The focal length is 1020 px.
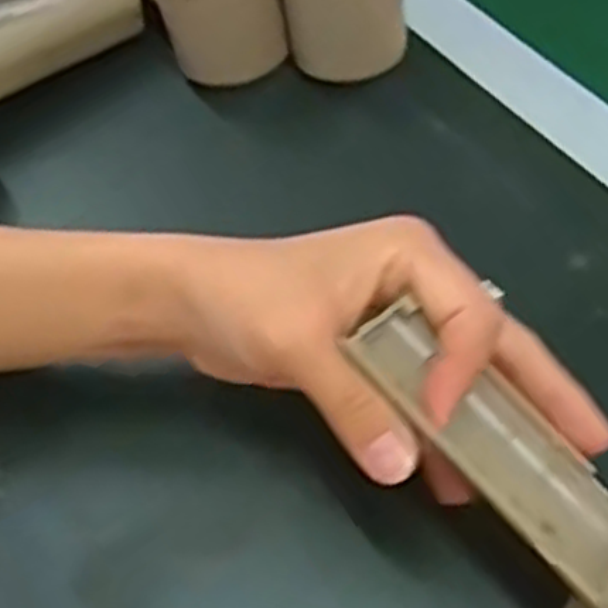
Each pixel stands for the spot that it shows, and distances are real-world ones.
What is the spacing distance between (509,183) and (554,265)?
4.8 centimetres

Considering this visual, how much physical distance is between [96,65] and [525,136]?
0.709 ft

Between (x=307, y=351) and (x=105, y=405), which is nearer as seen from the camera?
(x=307, y=351)

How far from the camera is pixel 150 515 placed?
36.5cm

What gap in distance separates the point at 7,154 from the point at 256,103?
0.120 metres

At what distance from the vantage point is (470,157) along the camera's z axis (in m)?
0.463

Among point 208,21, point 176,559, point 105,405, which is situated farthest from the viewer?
point 208,21

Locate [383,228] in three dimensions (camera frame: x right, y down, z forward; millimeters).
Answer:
(26, -25, 330)

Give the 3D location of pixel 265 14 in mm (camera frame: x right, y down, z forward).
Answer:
(-18, -134, 465)

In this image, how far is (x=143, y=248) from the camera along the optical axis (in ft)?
1.139

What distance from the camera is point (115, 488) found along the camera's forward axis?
372 mm

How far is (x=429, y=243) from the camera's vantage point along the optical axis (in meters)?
0.324

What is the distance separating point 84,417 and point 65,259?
77 millimetres

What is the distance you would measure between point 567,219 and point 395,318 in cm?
13.3

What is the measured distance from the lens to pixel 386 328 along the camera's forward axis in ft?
1.075

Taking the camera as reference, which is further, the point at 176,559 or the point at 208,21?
the point at 208,21

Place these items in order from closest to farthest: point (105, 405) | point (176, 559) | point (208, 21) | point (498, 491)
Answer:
point (498, 491) → point (176, 559) → point (105, 405) → point (208, 21)

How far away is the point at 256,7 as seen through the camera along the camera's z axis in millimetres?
461

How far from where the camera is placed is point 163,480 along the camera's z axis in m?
0.371

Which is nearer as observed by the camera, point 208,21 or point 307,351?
point 307,351

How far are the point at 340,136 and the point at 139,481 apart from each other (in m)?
0.203

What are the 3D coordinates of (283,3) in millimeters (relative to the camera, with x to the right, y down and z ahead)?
(-9, -139, 461)

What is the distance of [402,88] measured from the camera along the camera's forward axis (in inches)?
18.75
